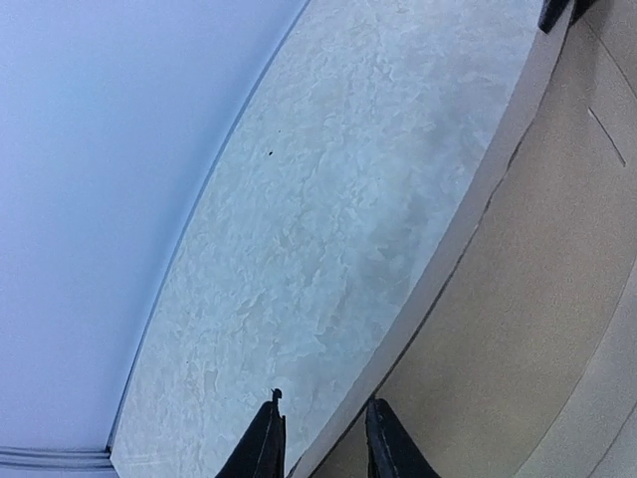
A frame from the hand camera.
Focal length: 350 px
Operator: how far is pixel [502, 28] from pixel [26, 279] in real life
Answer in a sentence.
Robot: My estimate is 73.9 cm.
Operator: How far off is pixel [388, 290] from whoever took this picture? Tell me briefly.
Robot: 33.0 cm, roughly.
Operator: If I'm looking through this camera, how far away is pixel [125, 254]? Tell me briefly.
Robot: Around 51.9 cm.
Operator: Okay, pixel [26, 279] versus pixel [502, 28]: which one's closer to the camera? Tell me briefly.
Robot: Looks like pixel [502, 28].
